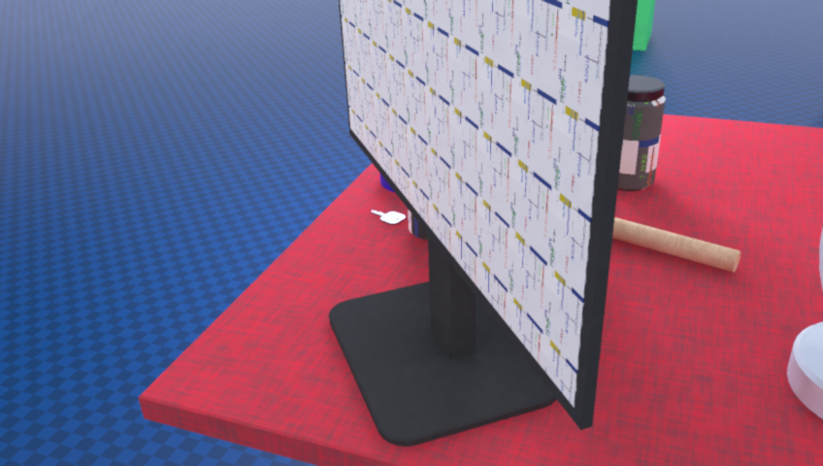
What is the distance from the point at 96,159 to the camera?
108.11 inches

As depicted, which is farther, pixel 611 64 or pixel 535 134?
pixel 535 134

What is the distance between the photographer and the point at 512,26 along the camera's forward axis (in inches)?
17.06

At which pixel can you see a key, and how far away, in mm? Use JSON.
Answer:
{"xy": [390, 217], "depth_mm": 977}

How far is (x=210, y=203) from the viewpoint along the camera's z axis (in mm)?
2400

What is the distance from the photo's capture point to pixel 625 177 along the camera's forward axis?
3.314 ft

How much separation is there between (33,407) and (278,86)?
209.0 cm

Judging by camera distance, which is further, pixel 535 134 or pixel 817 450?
pixel 817 450

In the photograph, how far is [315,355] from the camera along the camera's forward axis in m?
0.740

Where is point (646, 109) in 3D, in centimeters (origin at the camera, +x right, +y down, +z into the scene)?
(30.0, -15.8, 96.1)

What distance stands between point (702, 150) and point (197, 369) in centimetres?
80.1

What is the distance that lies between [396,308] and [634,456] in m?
0.284

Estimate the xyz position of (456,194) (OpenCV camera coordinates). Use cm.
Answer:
(3.5, -2.9, 57.8)

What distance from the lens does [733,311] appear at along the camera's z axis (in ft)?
2.552

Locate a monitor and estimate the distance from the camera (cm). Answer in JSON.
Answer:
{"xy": [493, 197], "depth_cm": 51.0}

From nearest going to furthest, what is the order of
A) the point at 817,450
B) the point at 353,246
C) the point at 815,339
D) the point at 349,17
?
the point at 817,450
the point at 815,339
the point at 349,17
the point at 353,246

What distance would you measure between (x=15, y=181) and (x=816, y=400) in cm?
263.4

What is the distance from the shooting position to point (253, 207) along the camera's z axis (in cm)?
236.4

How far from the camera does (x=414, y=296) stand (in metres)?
0.806
